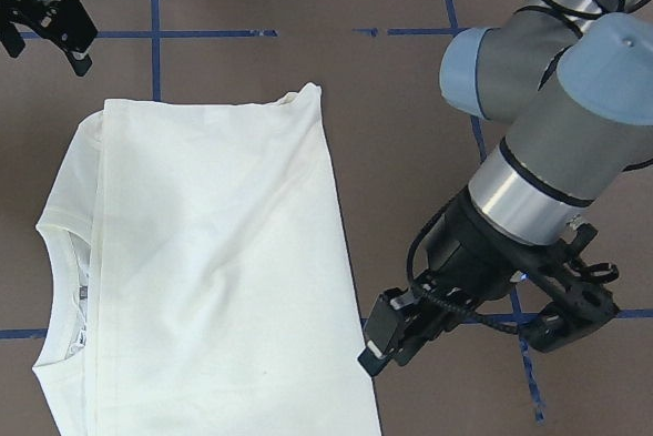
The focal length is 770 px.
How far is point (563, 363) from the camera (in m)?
0.842
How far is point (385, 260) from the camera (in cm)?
88.3
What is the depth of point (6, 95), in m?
0.954
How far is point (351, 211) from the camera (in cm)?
90.8
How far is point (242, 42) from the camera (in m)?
1.005
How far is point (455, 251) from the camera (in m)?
0.556
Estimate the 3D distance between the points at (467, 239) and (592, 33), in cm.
16.1
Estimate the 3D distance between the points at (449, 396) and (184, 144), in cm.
41.0
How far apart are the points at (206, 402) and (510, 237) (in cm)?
38.0
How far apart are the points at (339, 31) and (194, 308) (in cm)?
43.6
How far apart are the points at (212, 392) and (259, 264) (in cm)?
15.4
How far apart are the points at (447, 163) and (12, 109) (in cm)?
53.9
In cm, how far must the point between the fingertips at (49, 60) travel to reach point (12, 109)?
15.5
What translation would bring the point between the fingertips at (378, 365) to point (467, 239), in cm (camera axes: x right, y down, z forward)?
4.0, -11.2, -11.2
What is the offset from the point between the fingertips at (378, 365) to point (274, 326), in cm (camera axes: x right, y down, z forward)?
-7.8, -1.3, 16.2
